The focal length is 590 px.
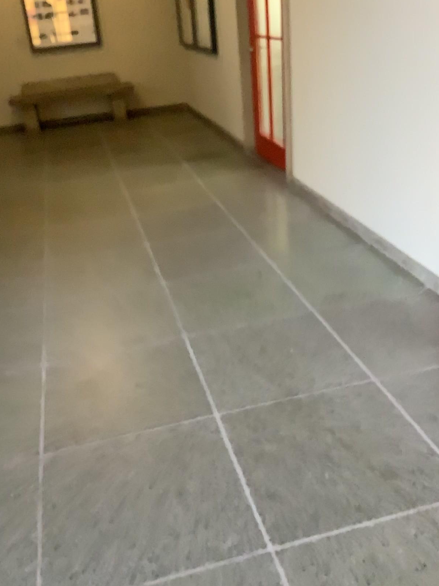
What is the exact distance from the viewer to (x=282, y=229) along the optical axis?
4.20 metres

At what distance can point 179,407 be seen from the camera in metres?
2.46

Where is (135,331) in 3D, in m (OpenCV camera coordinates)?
(-0.44, 0.20, 3.07)

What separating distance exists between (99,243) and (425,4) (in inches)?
101

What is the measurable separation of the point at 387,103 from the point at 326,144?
3.16 ft

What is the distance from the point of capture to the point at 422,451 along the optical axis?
82.3 inches

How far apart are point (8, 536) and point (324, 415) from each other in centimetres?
121

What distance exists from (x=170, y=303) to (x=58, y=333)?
2.08ft

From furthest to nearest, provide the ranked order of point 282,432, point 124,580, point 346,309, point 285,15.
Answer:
1. point 285,15
2. point 346,309
3. point 282,432
4. point 124,580

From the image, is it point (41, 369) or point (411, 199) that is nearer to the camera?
point (41, 369)

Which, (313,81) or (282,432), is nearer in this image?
(282,432)

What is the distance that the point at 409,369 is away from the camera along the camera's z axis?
2.55 meters

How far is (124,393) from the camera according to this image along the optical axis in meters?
2.57

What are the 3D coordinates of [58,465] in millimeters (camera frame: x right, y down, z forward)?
(-601, 642, 2192)

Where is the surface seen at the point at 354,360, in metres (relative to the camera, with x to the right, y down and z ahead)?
(0.61, 0.31, 2.65)

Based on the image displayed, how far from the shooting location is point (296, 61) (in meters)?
4.63

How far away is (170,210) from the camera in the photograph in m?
4.78

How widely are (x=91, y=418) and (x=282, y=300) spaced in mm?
1283

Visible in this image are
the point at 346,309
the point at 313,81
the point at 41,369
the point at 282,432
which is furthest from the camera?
the point at 313,81

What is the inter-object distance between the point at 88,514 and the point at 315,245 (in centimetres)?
244

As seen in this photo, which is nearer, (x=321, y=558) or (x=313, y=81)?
(x=321, y=558)

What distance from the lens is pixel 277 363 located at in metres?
2.69

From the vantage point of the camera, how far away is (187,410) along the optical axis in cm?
243
